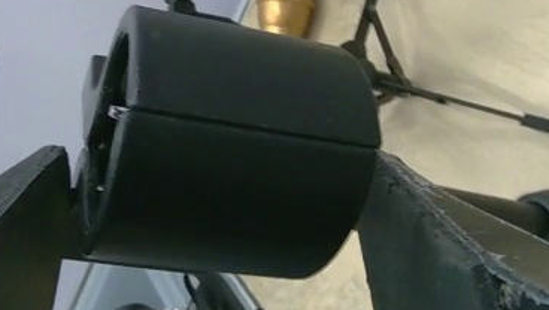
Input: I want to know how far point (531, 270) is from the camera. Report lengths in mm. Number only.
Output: 83
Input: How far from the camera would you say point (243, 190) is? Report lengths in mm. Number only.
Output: 118
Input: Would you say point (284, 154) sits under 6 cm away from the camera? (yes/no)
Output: no
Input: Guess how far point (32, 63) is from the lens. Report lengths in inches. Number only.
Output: 24.1
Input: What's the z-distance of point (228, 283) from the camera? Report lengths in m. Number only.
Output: 0.584
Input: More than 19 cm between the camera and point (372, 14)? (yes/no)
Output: yes
